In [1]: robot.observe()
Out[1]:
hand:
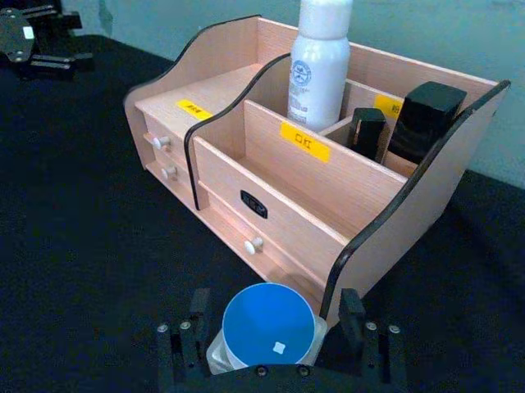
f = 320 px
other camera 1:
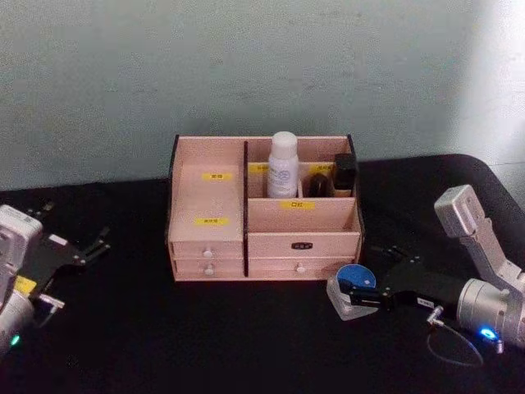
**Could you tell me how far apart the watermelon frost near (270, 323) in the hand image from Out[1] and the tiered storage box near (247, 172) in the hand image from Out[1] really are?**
4.3 inches

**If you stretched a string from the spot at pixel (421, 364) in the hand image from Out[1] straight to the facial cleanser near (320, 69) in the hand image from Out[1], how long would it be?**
8.6 inches

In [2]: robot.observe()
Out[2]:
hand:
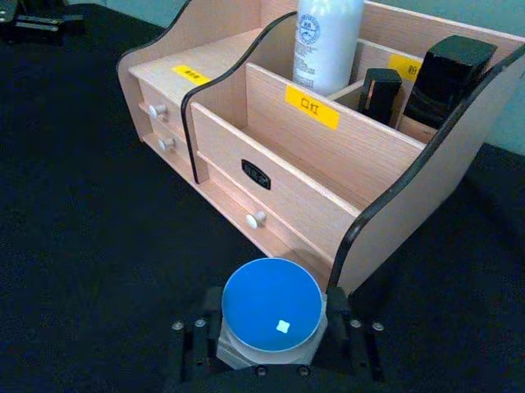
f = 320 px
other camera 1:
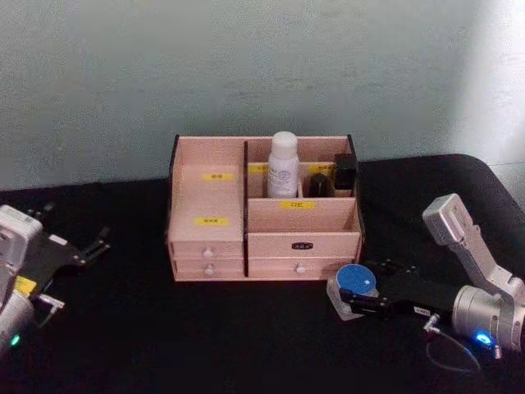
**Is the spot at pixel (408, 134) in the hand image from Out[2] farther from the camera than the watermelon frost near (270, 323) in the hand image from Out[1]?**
Yes

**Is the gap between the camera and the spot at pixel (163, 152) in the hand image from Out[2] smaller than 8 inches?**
No

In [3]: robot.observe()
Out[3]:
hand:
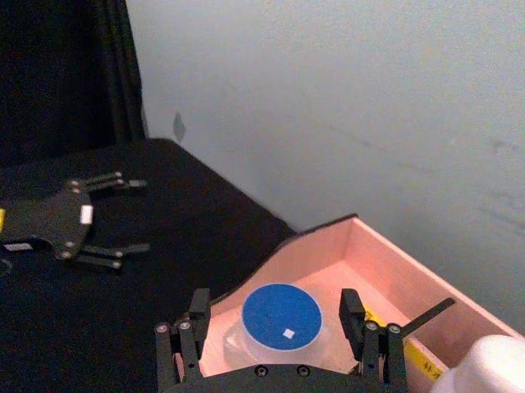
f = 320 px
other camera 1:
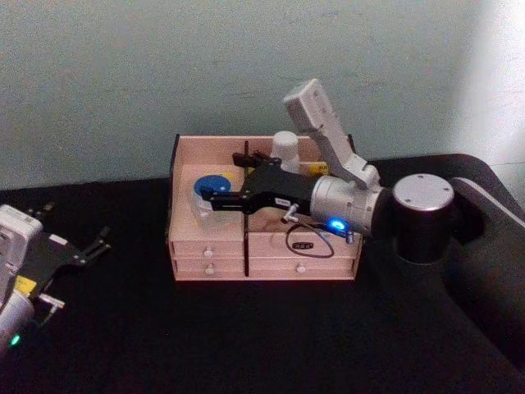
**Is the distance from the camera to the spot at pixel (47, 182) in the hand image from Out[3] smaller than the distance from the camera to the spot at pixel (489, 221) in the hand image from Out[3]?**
No

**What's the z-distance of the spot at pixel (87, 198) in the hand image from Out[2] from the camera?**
12.1 inches

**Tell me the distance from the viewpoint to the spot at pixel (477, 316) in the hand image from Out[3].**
8.8 inches

